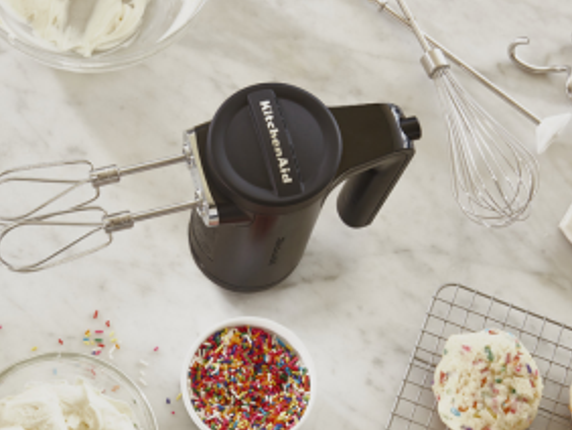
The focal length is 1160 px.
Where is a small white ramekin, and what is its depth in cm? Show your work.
Position in the image: (284, 337)
Opposite edges: (193, 420), (305, 345)
Size in the image = √((305 − 193)² + (420 − 345)²) = 135 px
Real size ≈ 10.0 cm
Depth = focal length × real size ÷ size in the image = 1160 × 10.0 ÷ 135 = 85.9 cm
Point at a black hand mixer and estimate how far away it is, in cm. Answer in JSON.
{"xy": [238, 185], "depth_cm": 74.1}
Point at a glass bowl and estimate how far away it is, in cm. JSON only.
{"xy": [69, 374], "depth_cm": 86.4}
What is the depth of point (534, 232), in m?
0.932
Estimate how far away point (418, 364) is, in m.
0.899
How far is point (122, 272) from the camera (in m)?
0.902
